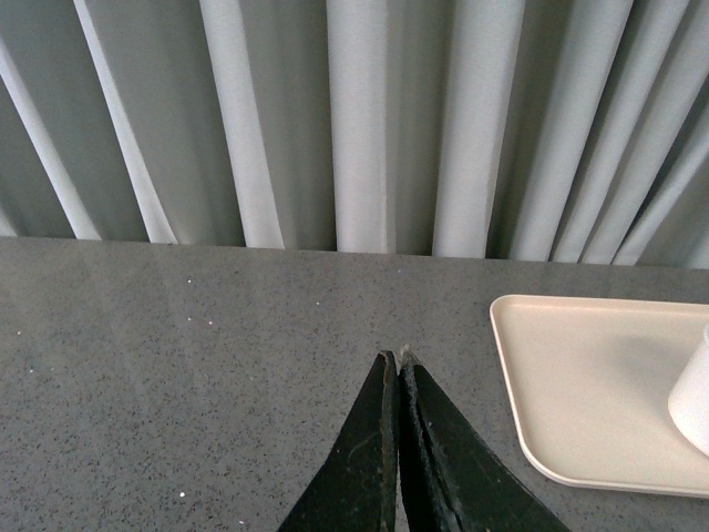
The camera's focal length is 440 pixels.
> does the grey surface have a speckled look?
yes, speckled
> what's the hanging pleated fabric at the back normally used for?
covering a window or screening off an area
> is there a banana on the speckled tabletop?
No, there's no banana on the tabletop.
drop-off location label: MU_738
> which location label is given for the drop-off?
MU_738
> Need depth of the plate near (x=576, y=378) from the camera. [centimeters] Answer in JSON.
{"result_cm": 40.7}
